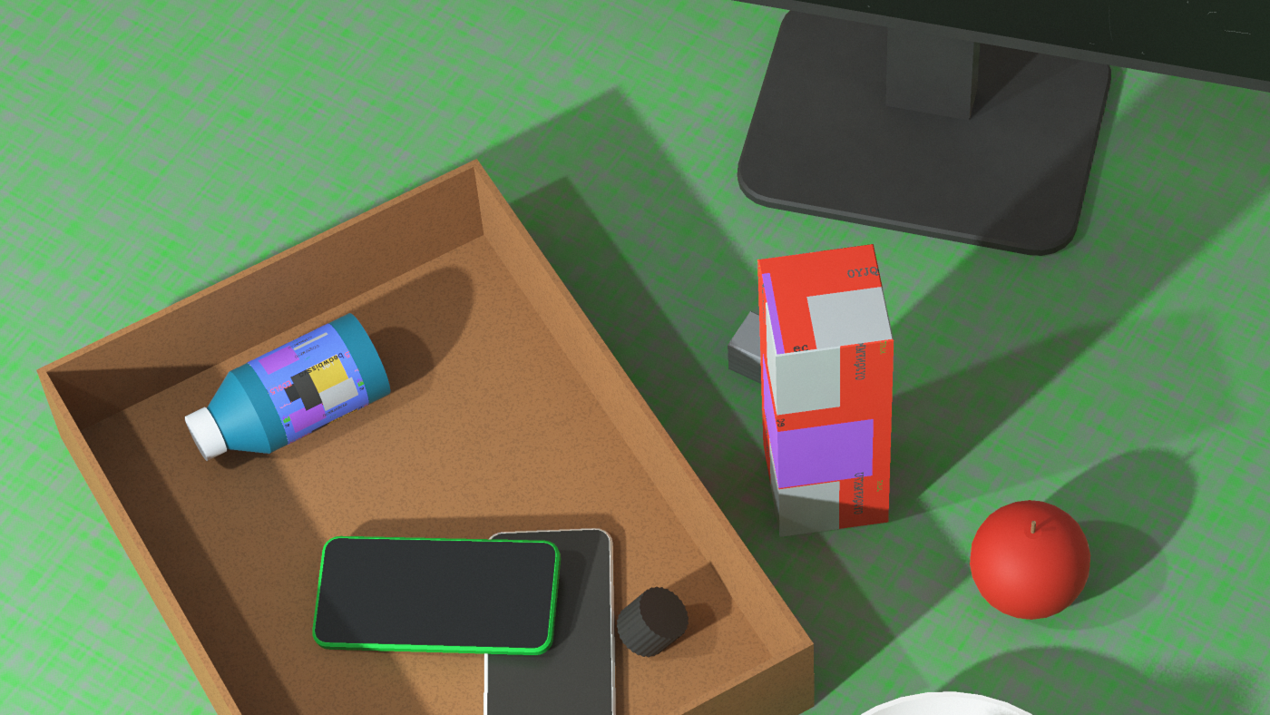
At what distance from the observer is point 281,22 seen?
2.210 m

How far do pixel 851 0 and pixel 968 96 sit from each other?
0.116 metres

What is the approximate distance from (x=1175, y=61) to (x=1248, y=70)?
0.045m

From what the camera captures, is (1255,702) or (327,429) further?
(327,429)

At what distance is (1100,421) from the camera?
2004mm

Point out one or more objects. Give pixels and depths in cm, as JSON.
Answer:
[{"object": "phone", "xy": [437, 595], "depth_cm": 193.3}, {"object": "bottle", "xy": [292, 391], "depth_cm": 197.9}]

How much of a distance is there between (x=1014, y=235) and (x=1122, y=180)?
0.087m

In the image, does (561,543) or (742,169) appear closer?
(561,543)

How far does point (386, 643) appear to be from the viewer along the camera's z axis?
192.5 centimetres

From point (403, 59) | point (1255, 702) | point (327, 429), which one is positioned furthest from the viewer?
point (403, 59)

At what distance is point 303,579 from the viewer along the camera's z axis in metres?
1.966

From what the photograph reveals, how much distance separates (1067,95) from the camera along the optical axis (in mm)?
2131

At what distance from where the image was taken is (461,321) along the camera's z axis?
2064 mm

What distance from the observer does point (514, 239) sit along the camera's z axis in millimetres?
2030

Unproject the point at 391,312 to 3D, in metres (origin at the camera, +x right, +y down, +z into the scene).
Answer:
(-0.153, -0.028, 2.070)

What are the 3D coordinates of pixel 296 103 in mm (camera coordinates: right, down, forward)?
(-223, -167, 2171)

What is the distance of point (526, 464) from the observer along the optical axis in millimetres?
2003

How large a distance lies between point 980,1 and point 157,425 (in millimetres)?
568
